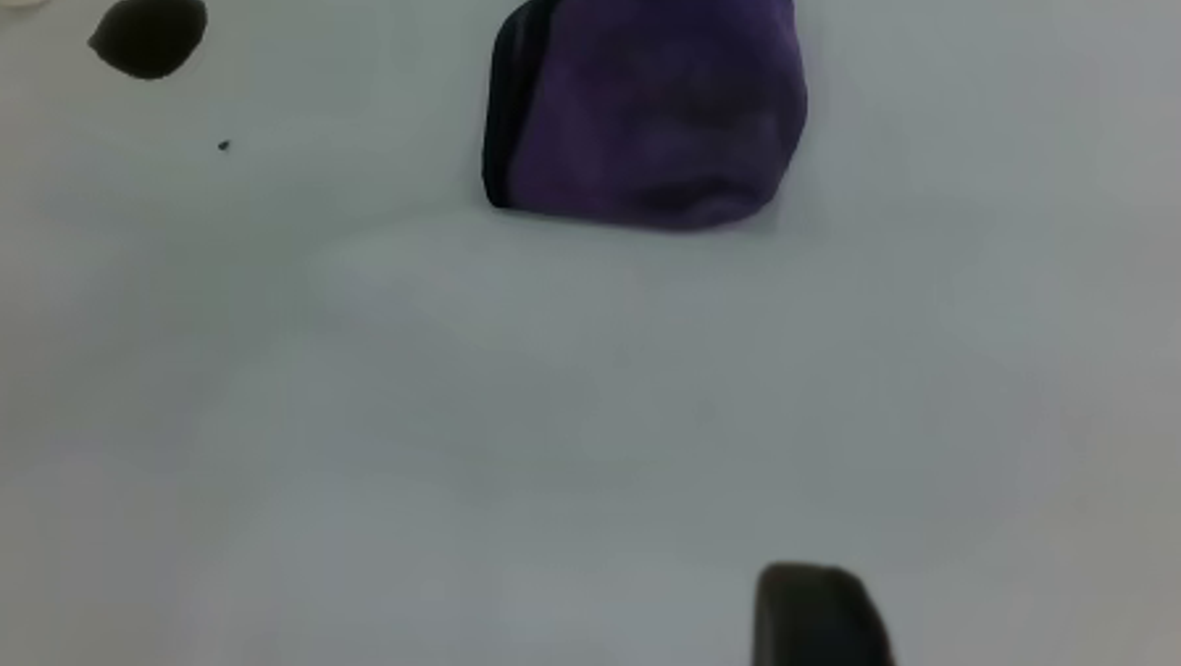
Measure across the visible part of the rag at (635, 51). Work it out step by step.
True size ≈ 11.5 cm
Opposite edges: (513, 10), (807, 110)
Size in pixels = √((807 - 513)² + (110 - 10)²) = 311 px
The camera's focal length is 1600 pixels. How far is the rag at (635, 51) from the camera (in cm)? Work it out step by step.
Depth = focal length × true size / size in pixels = 1600 × 11.5 / 311 = 59.2 cm
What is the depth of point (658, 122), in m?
0.556
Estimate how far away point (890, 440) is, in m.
0.508
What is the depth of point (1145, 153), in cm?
55.3
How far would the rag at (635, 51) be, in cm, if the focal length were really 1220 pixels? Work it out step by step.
Depth = focal length × true size / size in pixels = 1220 × 11.5 / 311 = 45.1 cm
